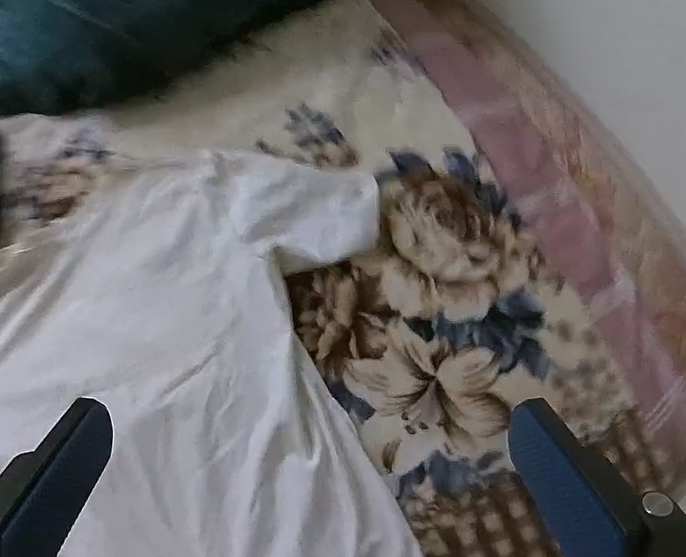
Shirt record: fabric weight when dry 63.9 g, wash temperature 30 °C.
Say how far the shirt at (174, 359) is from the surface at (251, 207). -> Roughly 8.1 inches
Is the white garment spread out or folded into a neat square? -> It is spread out.
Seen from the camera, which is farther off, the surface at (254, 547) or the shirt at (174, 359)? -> The shirt at (174, 359)
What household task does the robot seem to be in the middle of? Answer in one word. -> Folding
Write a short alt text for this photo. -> A white short-sleeved shirt lies on a floral blanket between two dark gripper fingers.
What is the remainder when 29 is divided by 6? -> The remainder is 5.
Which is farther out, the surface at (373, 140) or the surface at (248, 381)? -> The surface at (373, 140)
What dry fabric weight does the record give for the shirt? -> 63.9 g
